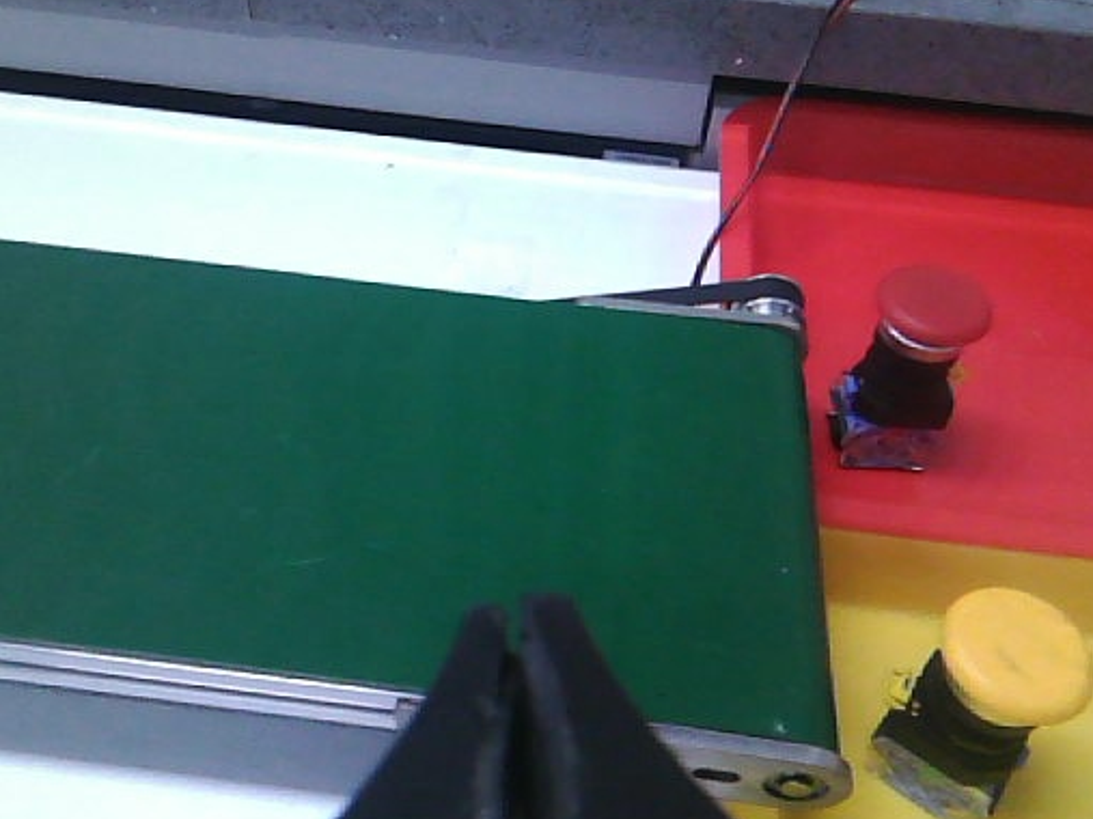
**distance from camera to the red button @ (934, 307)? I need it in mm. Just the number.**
357

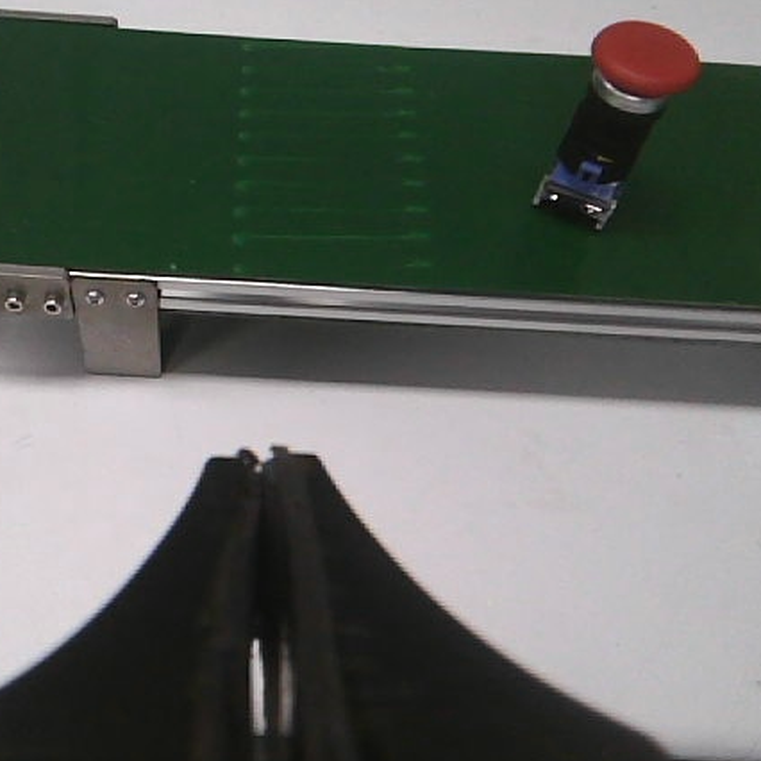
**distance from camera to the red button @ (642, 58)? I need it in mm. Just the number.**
315

